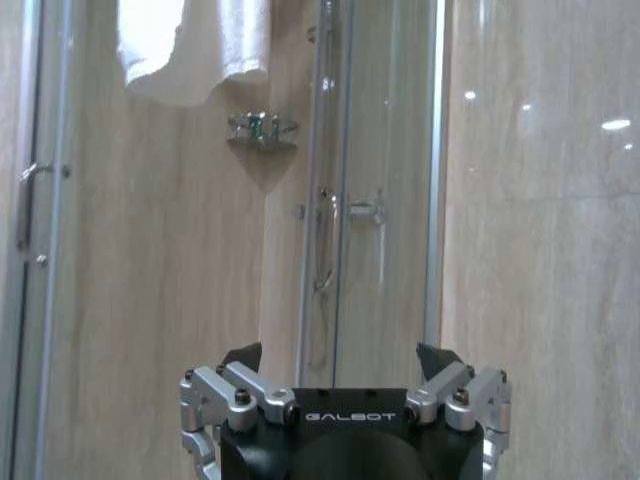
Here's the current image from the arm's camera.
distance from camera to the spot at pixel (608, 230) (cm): 61.9
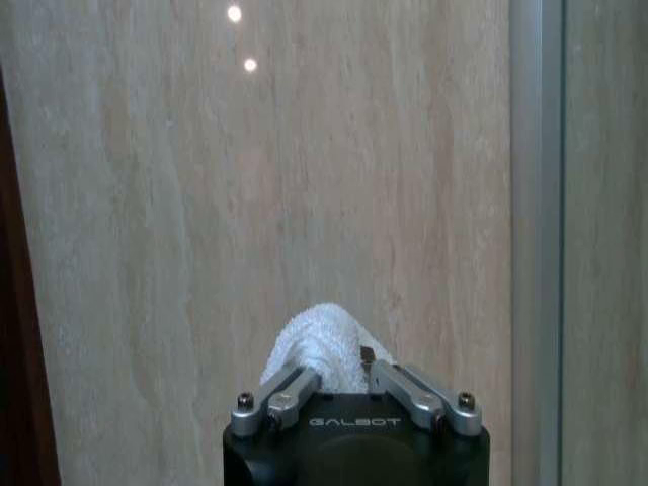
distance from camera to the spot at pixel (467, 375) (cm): 37.3
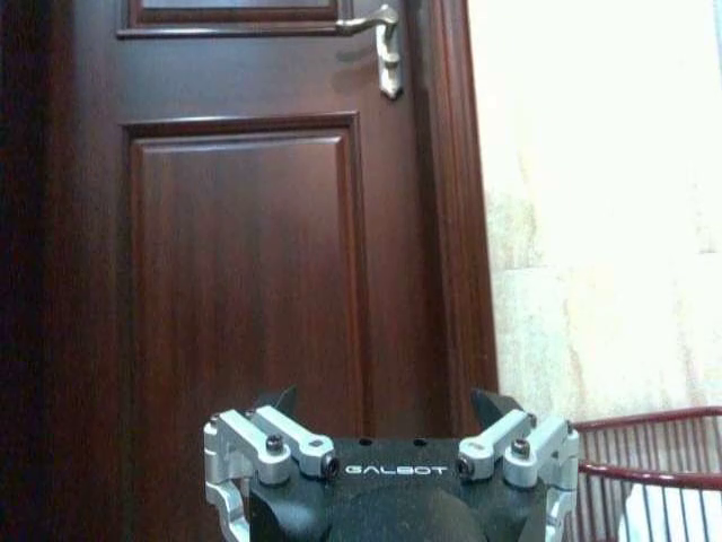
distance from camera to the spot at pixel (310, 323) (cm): 68.2
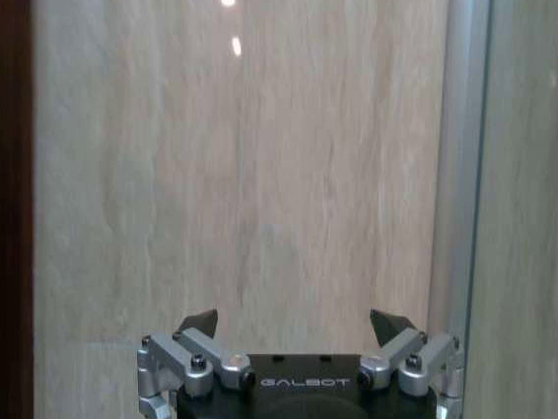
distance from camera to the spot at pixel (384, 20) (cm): 40.2
